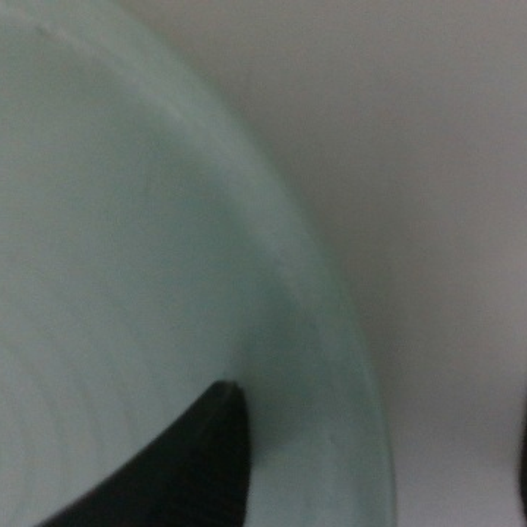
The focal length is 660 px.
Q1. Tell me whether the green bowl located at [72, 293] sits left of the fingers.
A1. yep

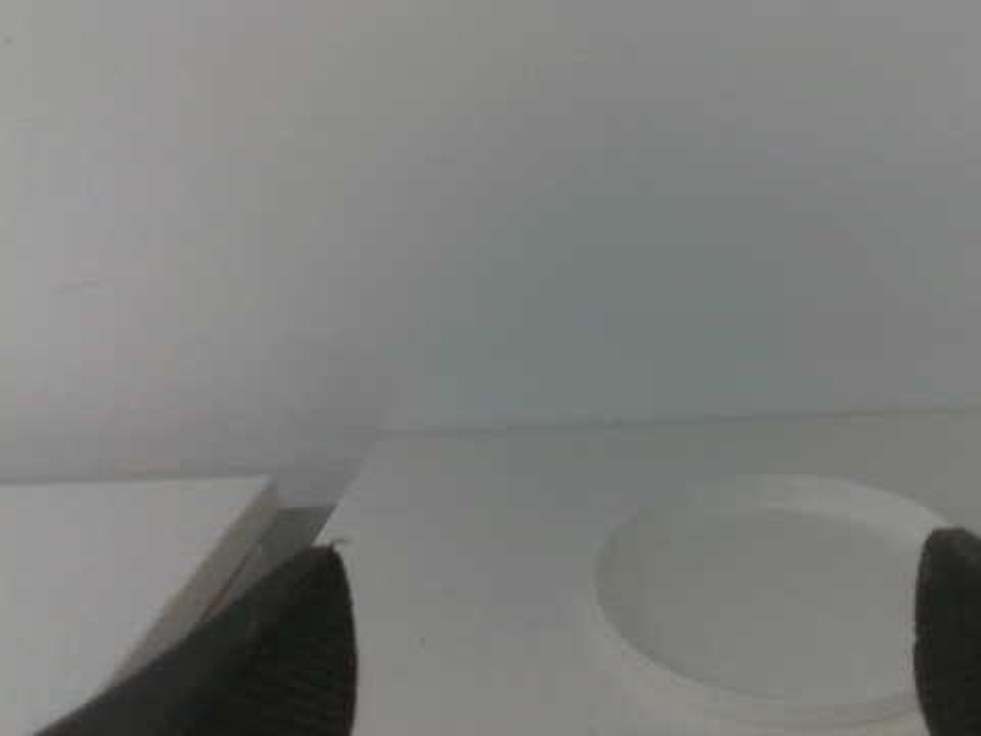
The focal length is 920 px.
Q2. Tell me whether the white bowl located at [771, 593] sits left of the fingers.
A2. nope

